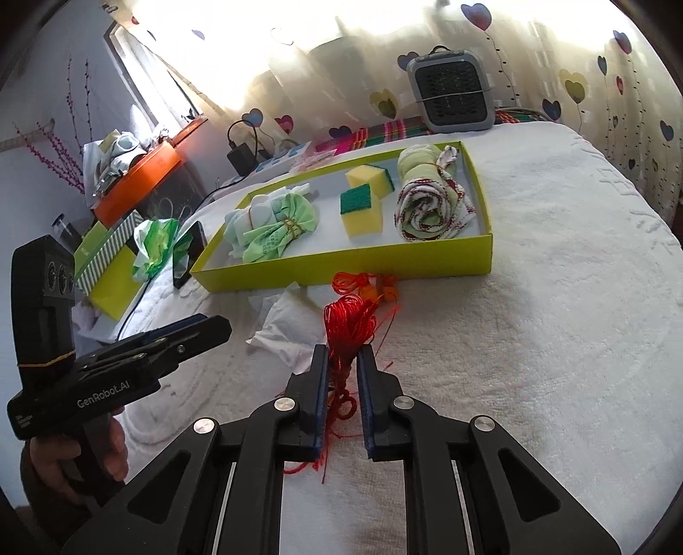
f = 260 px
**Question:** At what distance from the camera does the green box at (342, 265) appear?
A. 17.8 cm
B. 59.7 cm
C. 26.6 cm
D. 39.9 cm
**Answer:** A

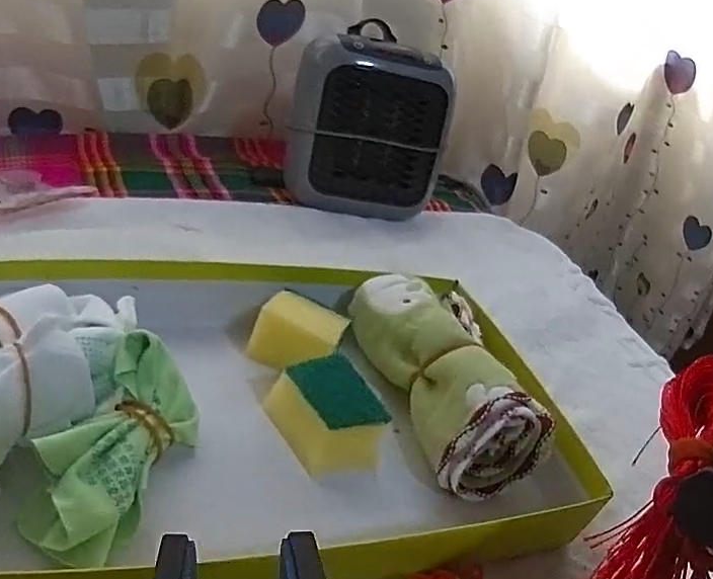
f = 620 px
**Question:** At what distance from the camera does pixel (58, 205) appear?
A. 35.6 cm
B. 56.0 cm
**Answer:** A

